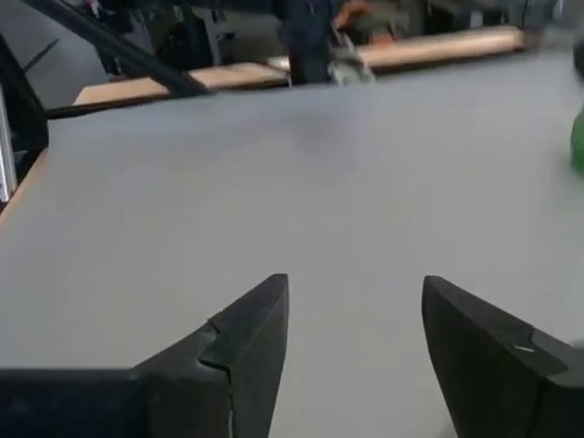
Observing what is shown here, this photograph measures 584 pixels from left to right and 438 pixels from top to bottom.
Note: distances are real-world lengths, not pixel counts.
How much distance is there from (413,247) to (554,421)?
274 millimetres

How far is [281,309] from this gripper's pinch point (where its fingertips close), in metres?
0.029

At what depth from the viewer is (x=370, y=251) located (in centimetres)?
32.1

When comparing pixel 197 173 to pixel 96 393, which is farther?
pixel 197 173

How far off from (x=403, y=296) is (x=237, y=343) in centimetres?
24.0

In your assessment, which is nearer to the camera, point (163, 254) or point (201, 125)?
point (163, 254)

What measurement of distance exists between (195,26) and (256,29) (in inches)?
15.89

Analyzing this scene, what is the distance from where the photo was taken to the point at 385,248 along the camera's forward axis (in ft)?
1.054

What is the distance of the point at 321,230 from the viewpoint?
0.346 metres

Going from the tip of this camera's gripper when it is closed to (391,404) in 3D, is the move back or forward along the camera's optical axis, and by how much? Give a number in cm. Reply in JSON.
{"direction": "forward", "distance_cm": 12.3}

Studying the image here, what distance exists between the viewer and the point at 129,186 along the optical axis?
1.394 feet

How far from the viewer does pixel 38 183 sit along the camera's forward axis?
1.485 ft

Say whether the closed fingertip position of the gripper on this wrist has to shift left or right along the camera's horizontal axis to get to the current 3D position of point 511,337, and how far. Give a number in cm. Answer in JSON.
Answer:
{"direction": "right", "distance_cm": 2.0}

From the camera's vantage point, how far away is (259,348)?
0.072m

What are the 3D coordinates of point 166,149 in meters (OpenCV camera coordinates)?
(-0.145, -0.081, 0.469)

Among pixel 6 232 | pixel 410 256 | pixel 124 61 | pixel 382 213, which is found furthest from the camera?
pixel 124 61

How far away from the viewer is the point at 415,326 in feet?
0.873

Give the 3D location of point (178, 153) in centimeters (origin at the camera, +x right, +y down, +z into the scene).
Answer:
(-12.9, -7.4, 46.0)

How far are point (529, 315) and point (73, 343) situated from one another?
1.061ft

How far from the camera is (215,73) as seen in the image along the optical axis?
62.5 cm

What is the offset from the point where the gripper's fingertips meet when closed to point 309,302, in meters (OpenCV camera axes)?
(-0.005, 0.043, 0.185)

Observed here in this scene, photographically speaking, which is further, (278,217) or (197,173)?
(197,173)

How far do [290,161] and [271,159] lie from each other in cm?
2.1

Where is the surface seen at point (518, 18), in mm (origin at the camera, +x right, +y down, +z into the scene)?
(1102, -973, 1821)

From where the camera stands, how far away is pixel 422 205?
0.354m

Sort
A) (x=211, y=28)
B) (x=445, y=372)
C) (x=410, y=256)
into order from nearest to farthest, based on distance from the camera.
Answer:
(x=445, y=372) < (x=410, y=256) < (x=211, y=28)

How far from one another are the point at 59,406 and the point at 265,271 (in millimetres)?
283
